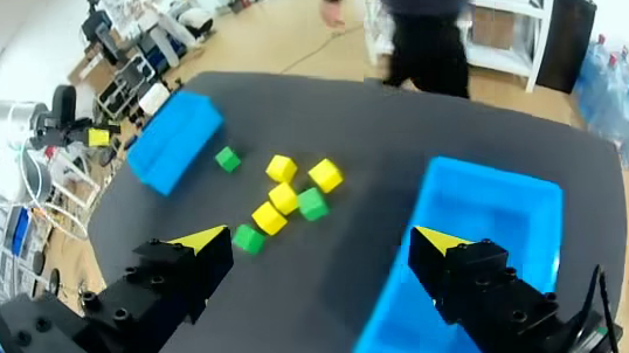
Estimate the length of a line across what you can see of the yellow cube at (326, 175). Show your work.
True size ≈ 3.9 cm
Edges: (318, 164), (335, 186)
Size in the image = √((335 − 318)² + (186 − 164)²) = 28 px
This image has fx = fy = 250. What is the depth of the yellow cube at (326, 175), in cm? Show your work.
Depth = focal length × true size / size in the image = 250 × 3.9 / 28 = 34.8 cm
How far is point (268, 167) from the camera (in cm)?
37.2
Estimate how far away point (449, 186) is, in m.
0.28
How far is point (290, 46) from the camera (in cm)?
219.1
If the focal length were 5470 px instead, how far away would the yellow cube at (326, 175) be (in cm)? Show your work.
Depth = focal length × true size / size in the image = 5470 × 3.9 / 28 = 761.9 cm
